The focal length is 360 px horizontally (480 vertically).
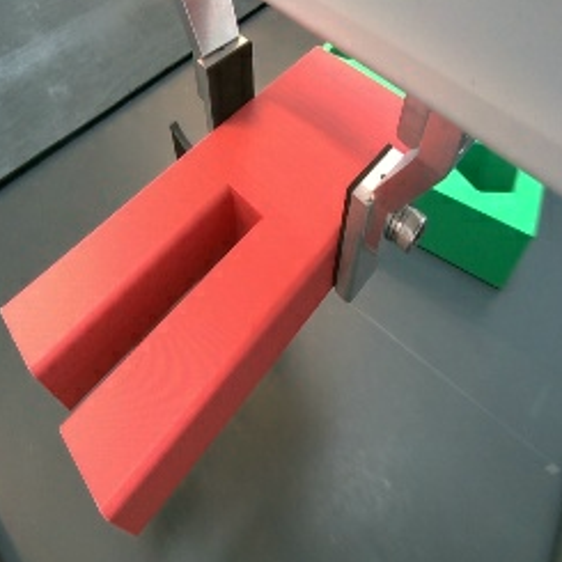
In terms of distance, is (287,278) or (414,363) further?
(414,363)

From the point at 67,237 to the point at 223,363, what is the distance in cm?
29.1

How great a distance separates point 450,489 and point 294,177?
19.0 centimetres

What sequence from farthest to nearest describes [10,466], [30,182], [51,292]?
[30,182] → [10,466] → [51,292]

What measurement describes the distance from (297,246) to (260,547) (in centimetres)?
15.9

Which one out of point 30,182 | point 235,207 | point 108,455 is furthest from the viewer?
point 30,182

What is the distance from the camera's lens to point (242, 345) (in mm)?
108

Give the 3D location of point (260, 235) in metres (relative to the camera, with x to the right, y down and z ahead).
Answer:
(-0.007, -0.012, 0.125)

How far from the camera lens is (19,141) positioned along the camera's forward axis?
36.2 cm

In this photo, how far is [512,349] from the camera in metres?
0.277

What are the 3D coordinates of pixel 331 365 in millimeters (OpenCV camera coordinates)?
(38, 48, 270)

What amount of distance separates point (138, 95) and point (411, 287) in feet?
1.188

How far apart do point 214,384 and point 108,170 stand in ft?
1.084

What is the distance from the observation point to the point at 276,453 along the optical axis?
239 mm

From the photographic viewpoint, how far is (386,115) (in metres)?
0.150

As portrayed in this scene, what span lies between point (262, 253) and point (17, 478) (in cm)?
22.5

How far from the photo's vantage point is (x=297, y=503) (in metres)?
0.225

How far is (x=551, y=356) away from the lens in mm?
275

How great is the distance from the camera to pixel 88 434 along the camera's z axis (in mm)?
100

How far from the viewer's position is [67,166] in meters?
0.374

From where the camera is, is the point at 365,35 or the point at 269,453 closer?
the point at 365,35

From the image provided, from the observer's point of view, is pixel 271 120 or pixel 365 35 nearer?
pixel 365 35

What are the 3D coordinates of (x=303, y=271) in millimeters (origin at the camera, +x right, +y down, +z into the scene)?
(8, -2, 119)
